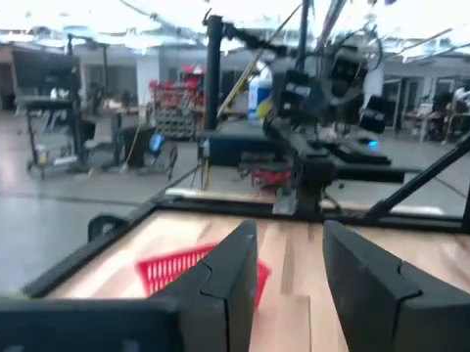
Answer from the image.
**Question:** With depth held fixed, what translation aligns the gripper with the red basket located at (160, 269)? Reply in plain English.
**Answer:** 15.0 centimetres to the left and 20.7 centimetres down in the gripper's own frame.

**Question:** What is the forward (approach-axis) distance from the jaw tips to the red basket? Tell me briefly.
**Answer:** I'd say 26.5 centimetres.

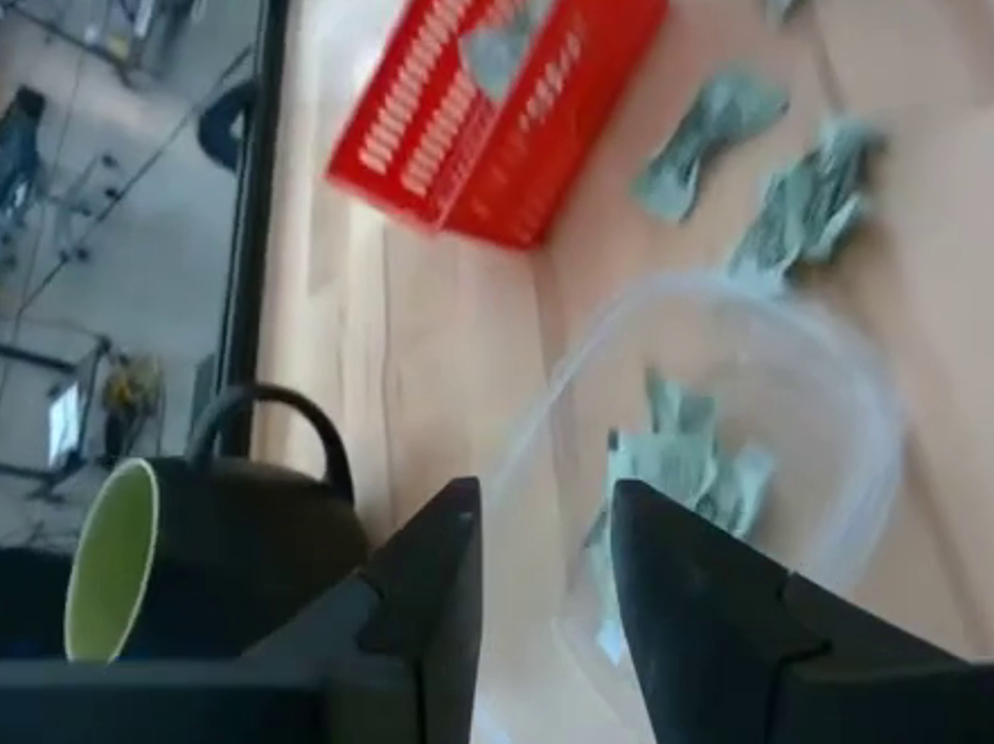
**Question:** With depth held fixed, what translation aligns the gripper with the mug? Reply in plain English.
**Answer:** 10.7 centimetres to the left and 9.1 centimetres down in the gripper's own frame.

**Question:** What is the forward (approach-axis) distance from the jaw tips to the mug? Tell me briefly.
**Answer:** I'd say 13.8 centimetres.

